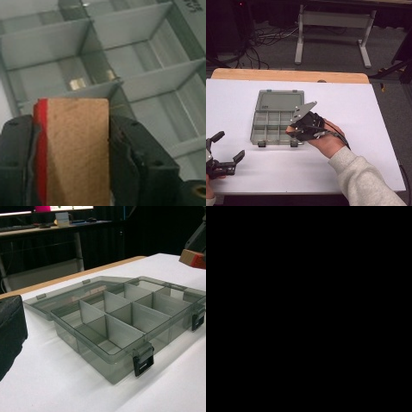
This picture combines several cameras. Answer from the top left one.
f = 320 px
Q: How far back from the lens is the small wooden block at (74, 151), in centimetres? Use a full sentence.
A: The range from the camera to the small wooden block at (74, 151) is 8.5 centimetres.
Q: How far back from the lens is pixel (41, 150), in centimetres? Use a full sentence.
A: The range from the camera to pixel (41, 150) is 8.4 centimetres.
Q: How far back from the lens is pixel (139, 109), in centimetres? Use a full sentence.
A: The range from the camera to pixel (139, 109) is 23.9 centimetres.
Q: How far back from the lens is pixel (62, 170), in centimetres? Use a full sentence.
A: The range from the camera to pixel (62, 170) is 8.4 centimetres.
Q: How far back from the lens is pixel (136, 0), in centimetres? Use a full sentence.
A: The range from the camera to pixel (136, 0) is 27.1 centimetres.
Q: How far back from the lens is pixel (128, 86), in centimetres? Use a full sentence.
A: The range from the camera to pixel (128, 86) is 20.8 centimetres.
